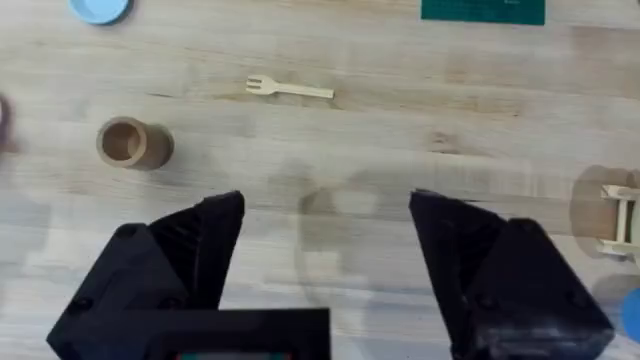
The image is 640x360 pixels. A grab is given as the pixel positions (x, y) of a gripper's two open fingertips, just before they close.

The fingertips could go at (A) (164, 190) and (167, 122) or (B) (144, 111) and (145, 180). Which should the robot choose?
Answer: B

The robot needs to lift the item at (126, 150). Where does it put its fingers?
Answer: [[127, 177], [145, 114]]

